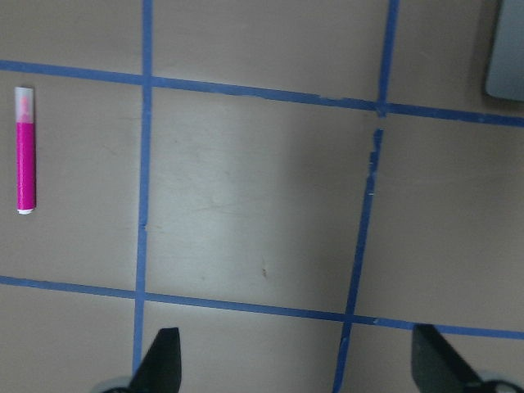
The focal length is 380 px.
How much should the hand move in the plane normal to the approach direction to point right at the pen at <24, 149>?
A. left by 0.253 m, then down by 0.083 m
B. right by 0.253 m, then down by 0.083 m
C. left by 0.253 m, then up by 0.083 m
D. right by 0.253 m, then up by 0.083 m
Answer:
C.
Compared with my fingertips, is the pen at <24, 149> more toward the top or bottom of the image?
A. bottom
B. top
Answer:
B.
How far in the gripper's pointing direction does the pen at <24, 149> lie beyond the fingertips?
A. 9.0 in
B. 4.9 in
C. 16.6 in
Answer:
A.
